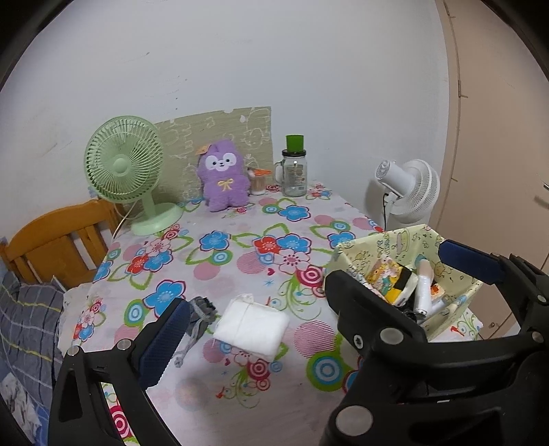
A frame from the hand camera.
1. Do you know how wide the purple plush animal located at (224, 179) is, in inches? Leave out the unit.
4.8
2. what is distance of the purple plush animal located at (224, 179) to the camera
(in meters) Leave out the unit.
0.559
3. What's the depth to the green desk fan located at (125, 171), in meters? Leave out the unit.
0.362
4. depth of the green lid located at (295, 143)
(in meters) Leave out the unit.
0.558
